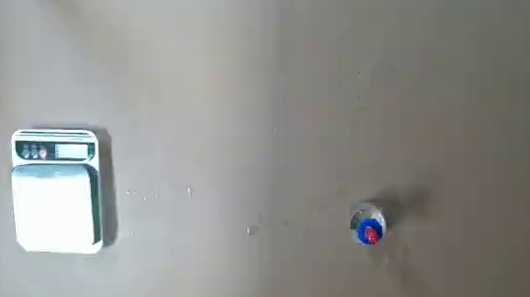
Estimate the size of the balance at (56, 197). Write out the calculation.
Physical span ≈ 20.3 cm
Edges: (54, 129), (58, 252)
Span in the image = √((58 - 54)² + (252 - 129)²) = 123 px
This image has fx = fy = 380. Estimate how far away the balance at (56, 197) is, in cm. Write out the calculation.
Depth = focal length · physical span / span in the image = 380 · 20.3 / 123 = 62.7 cm
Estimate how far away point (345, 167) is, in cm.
60.9
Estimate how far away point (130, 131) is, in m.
0.625
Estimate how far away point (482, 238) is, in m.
0.609
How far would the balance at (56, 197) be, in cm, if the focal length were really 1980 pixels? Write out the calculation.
Depth = focal length · physical span / span in the image = 1980 · 20.3 / 123 = 326.8 cm
